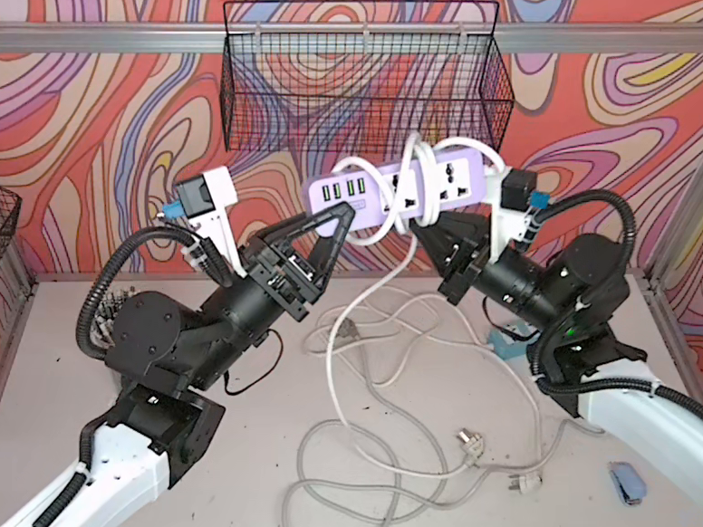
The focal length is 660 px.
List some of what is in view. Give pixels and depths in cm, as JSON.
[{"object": "black power strip", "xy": [388, 436], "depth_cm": 101.2}, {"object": "small blue plug cover", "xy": [627, 483], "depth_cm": 93.4}]
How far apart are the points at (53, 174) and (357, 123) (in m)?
0.50
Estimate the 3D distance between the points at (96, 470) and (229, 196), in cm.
24.1
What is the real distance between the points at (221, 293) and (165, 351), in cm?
9.9
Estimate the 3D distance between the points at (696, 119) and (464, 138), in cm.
66.2
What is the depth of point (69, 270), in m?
1.25
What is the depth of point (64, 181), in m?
1.10
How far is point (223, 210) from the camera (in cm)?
54.6
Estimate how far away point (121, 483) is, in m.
0.51
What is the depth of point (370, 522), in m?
0.92
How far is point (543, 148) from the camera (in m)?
1.08
